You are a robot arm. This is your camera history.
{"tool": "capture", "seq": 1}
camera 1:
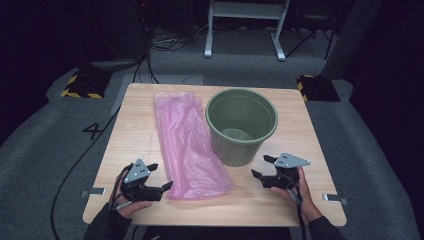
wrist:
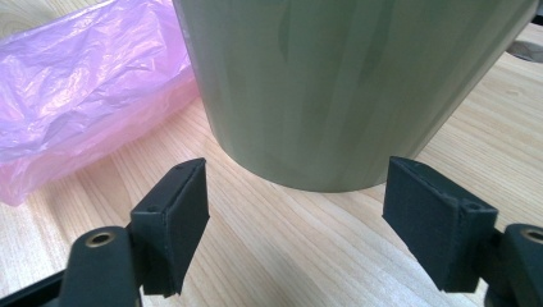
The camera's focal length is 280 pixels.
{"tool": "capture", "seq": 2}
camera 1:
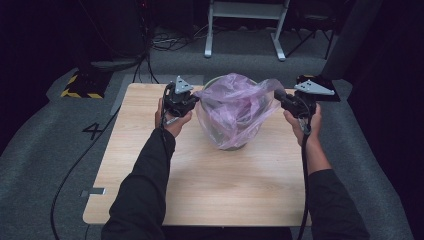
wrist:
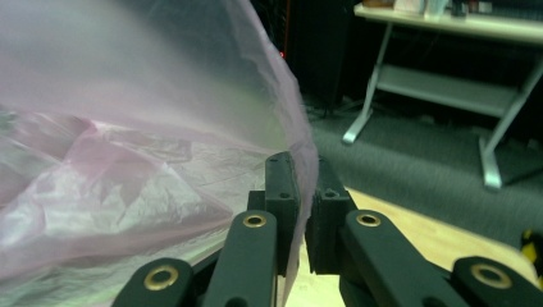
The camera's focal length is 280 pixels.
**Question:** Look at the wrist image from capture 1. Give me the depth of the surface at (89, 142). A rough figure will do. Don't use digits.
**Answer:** Sixteen centimetres

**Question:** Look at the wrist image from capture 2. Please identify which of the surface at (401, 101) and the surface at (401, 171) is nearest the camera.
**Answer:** The surface at (401, 171)

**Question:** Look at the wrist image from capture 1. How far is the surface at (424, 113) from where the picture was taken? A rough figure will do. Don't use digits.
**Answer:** Twelve centimetres

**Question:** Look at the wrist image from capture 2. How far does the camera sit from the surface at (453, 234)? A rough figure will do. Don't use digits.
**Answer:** Thirty-eight centimetres

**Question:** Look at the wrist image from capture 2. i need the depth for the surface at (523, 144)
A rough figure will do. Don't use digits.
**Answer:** One hundred seventy centimetres

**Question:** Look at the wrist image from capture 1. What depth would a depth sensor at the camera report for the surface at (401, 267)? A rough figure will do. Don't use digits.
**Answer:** Fourteen centimetres

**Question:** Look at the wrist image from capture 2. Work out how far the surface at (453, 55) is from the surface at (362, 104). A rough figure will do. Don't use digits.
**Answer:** Fifty-eight centimetres

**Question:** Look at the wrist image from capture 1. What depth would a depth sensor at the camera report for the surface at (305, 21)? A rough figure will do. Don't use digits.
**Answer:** Nine centimetres

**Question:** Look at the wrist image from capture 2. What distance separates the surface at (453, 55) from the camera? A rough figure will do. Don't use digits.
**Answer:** One hundred sixty-four centimetres

